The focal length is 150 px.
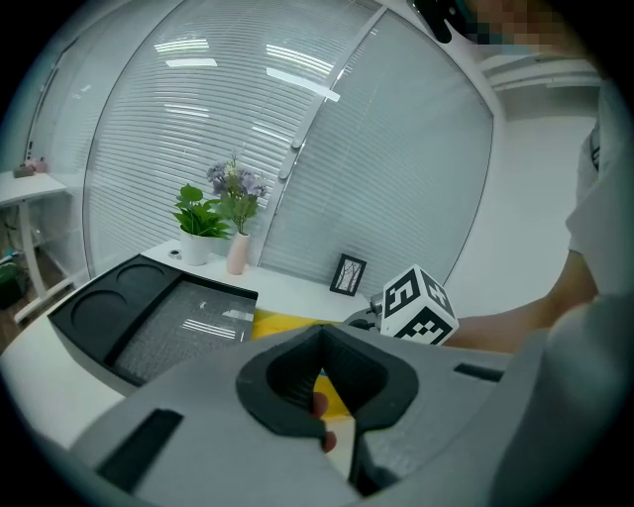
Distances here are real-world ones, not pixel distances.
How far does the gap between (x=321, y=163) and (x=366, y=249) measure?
371 mm

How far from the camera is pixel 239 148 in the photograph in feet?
1.309

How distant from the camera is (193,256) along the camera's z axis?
34.8 cm

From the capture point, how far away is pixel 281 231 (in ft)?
1.705

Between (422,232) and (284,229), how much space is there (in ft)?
2.076

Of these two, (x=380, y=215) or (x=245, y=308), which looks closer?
(x=245, y=308)

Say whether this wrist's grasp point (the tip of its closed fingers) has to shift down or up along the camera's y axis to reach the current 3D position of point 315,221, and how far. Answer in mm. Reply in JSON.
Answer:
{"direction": "up", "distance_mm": 167}

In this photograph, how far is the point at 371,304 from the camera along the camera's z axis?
0.199 meters

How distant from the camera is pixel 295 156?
437 millimetres

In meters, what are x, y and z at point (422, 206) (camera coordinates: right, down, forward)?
(0.479, -0.214, 0.595)

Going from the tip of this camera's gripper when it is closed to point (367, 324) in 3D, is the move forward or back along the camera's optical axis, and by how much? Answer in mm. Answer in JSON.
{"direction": "forward", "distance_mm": 100}

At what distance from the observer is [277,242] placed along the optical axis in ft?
1.733

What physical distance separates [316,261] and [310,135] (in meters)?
0.463

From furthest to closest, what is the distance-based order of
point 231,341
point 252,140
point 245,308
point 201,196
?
point 252,140 > point 201,196 > point 245,308 > point 231,341

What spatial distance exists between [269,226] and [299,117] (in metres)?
0.391

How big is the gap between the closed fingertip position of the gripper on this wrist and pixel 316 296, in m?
0.406

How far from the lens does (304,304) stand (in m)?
0.432

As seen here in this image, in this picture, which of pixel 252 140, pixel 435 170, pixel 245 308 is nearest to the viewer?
pixel 245 308

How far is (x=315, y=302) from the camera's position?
18.33 inches

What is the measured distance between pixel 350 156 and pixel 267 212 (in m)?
0.354

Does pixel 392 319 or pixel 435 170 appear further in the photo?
pixel 435 170

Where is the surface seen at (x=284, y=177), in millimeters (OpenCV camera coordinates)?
(-108, -241, 443)

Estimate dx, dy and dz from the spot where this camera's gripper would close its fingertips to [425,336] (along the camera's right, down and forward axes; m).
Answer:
(0.101, 0.032, 0.012)

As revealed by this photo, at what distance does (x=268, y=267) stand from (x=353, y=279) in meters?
0.337

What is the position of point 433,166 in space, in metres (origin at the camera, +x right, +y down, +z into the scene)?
(0.539, -0.405, 0.544)

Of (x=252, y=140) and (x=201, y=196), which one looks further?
(x=252, y=140)

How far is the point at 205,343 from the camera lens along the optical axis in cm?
14.4
